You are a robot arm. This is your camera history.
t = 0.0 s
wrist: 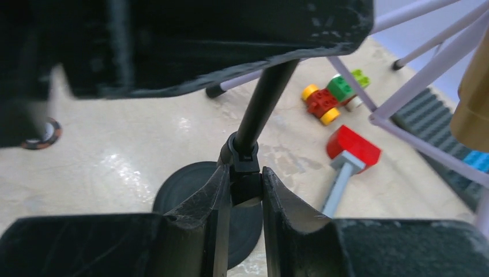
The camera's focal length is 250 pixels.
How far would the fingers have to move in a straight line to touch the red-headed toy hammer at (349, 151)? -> 22.0 centimeters.
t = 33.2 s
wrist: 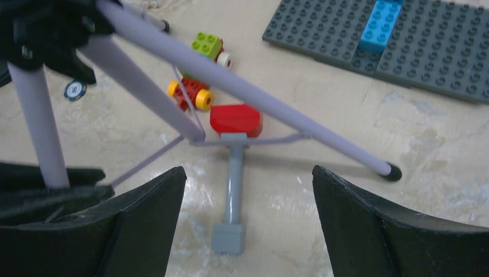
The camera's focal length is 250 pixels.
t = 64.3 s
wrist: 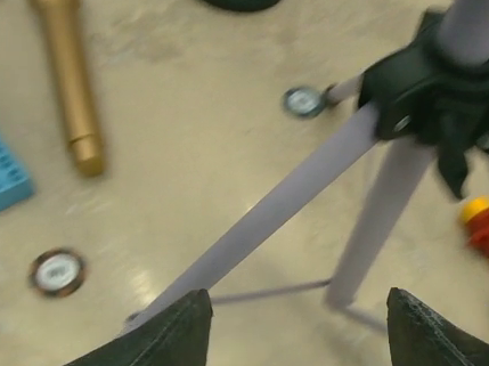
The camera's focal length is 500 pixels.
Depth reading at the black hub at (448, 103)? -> 16.0 centimeters.
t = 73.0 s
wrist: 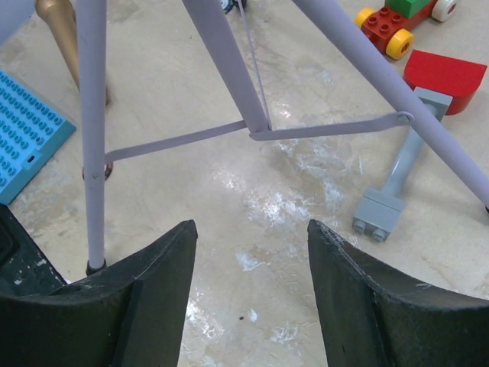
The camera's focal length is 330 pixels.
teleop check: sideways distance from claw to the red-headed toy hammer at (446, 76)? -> Right by 17.3 centimeters.
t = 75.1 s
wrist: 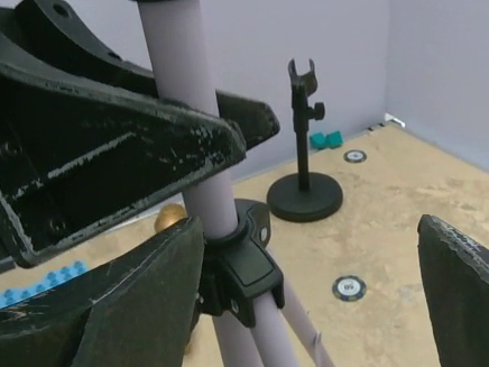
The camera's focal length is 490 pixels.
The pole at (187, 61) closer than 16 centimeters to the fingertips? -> Yes.
